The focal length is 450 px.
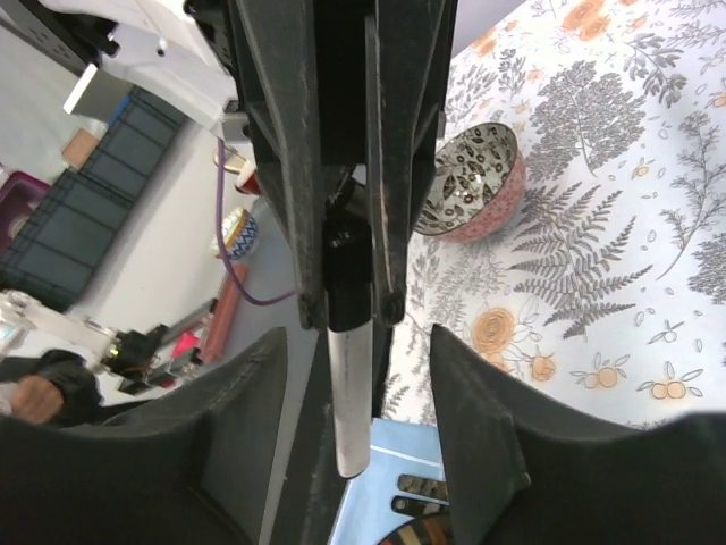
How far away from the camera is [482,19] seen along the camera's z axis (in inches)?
24.90

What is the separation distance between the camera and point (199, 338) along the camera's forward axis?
933 mm

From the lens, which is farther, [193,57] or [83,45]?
[193,57]

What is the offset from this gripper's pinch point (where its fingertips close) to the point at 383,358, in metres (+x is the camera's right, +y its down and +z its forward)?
(0.021, 0.060, 0.287)

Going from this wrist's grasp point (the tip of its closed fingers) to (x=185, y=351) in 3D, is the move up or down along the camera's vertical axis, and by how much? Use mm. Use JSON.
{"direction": "down", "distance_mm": 125}

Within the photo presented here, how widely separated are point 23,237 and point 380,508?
2298 millimetres

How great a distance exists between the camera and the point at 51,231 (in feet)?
6.79

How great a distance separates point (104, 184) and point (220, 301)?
72.57 inches

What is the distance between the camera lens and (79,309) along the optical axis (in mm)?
2060

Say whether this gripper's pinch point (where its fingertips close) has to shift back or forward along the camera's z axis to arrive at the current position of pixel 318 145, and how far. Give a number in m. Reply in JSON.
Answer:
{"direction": "back", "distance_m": 0.046}

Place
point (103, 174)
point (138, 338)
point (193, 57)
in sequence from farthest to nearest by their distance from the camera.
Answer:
point (103, 174) → point (138, 338) → point (193, 57)

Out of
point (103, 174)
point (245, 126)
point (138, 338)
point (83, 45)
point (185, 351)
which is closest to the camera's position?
point (245, 126)

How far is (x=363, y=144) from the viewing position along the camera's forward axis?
0.16 meters

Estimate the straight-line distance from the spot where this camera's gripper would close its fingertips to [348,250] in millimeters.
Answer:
48

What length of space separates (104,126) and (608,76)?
2633 millimetres

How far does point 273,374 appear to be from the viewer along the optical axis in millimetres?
103

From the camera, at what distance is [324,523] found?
384 millimetres

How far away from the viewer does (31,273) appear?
1.97 m

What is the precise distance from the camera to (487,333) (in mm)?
356

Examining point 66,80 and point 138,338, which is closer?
point 138,338

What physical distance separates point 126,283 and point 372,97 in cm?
241.3

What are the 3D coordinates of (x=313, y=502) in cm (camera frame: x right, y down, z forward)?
(-1.1, 4.9, 9.7)

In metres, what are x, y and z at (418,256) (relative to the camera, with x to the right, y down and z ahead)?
(0.058, -0.023, 0.478)

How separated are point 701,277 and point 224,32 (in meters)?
0.31

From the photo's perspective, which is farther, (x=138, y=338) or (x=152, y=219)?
(x=152, y=219)

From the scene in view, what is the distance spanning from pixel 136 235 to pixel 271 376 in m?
2.49

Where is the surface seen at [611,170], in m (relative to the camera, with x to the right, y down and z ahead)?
(0.191, -0.082, 0.340)
